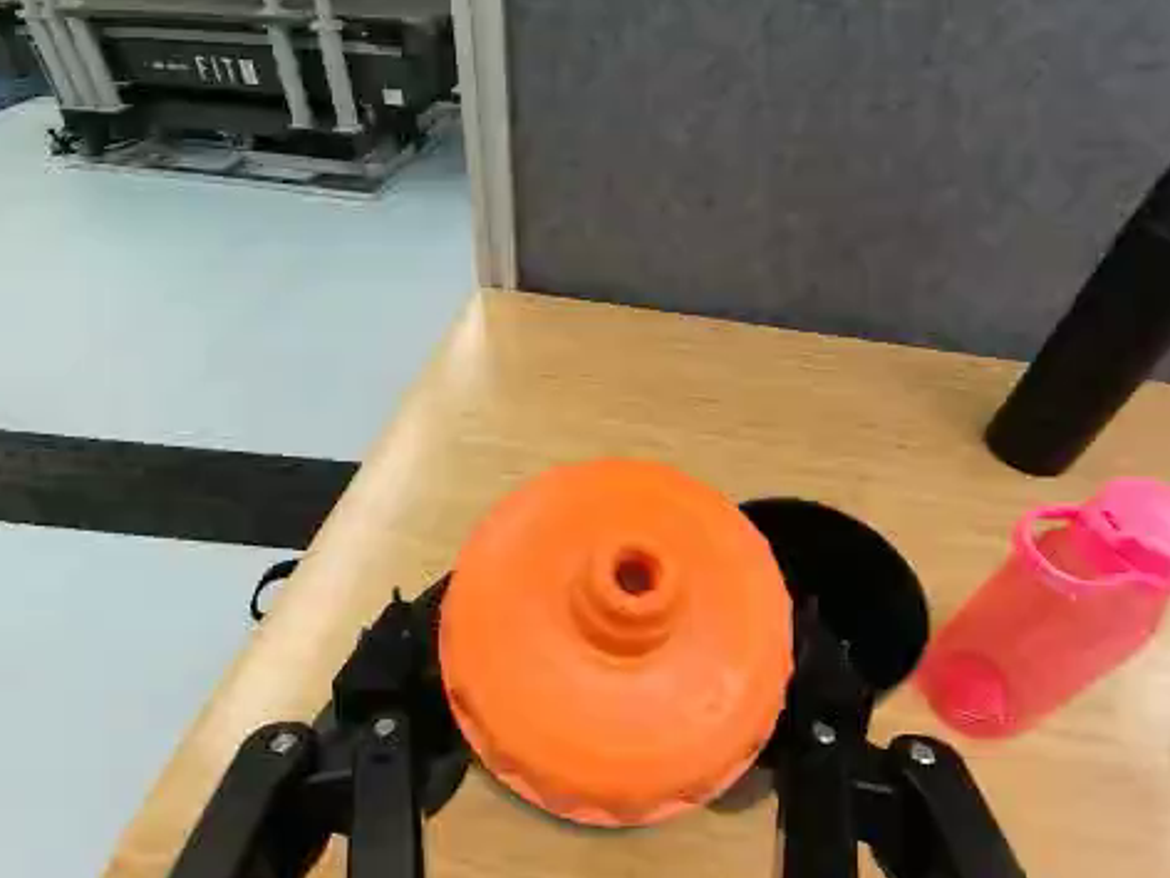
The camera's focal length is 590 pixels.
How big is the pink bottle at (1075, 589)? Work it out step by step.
True span ≈ 17.4 cm
Edges: (958, 729), (1165, 484)
Span in the image = √((1165 - 958)² + (729 - 484)²) = 321 px
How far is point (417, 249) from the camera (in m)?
2.19
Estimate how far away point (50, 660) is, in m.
1.07
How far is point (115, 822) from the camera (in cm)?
90.0
